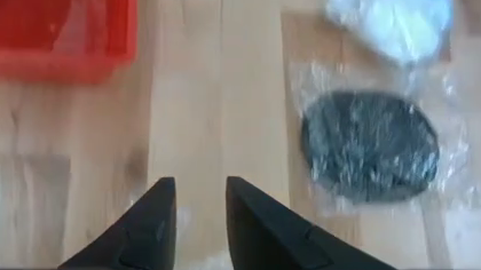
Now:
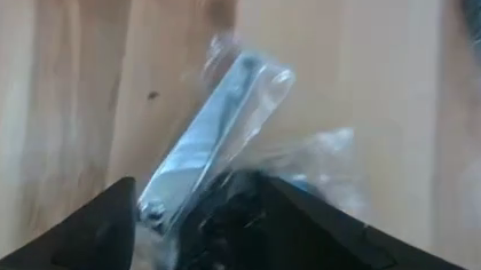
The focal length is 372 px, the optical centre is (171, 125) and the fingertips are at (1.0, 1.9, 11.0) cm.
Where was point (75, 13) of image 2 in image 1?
[30, 178]
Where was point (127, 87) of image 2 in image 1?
[70, 231]
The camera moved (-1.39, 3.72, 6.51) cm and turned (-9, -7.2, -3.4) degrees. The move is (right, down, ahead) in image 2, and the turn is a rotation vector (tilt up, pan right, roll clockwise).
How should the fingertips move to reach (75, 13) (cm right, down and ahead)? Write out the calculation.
Match in image 1: (30, 178)
Lens distortion: small
Corrected for the turn = (30, 178) rotated by (9, 7.2, 3.4) degrees = (81, 112)
Parallax in y = 112 - 13 = 99 px
Pixels from centre = 112 - 125 = -13 px
Depth = (focal length · move down - pixels from centre · move ahead) / parallax = (372 · 3.72 - (-13) · 6.51) / 99 = (1383.84 - (-84.63)) / 99 = 1468.47 / 99 = 14.8 cm
Right of the camera = (x - centre x) · depth / focal length = (75 - 171) · 14.8 / 372 = -3.8 cm
Down from the camera = (y - centre y) · depth / focal length = (13 - 125) · 14.8 / 372 = -4.5 cm
Offset = (right, down, depth) - fingertips = (-3.8, -4.5, 14.8) - (1.0, 1.9, 11.0) = (-4.8, -6.4, 3.8) cm
Would the fingertips close on that exact spot? no
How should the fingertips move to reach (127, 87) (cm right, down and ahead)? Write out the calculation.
Match in image 1: (70, 231)
Lens distortion: small
Corrected for the turn = (70, 231) rotated by (9, 7.2, 3.4) degrees = (117, 164)
Parallax in y = 164 - 87 = 77 px
Pixels from centre = 164 - 125 = 39 px
Depth = (focal length · move down - pixels from centre · move ahead) / parallax = (372 · 3.72 - 39 · 6.51) / 77 = (1383.84 - 253.89) / 77 = 1129.95 / 77 = 14.7 cm
Right of the camera = (x - centre x) · depth / focal length = (127 - 171) · 14.7 / 372 = -1.7 cm
Down from the camera = (y - centre y) · depth / focal length = (87 - 125) · 14.7 / 372 = -1.5 cm
Offset = (right, down, depth) - fingertips = (-1.7, -1.5, 14.7) - (1.0, 1.9, 11.0) = (-2.7, -3.4, 3.7) cm
Would the fingertips close on that exact spot? no
